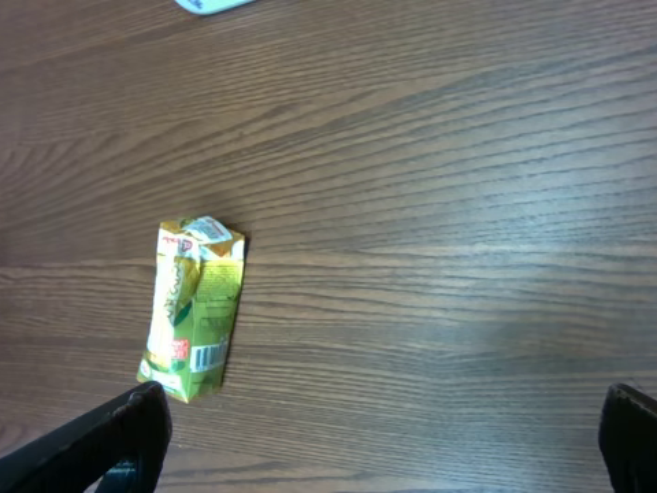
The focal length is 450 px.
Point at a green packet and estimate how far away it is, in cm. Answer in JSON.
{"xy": [200, 248], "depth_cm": 33.3}
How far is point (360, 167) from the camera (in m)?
0.33
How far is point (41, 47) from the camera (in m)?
0.45
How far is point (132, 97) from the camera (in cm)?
41.0
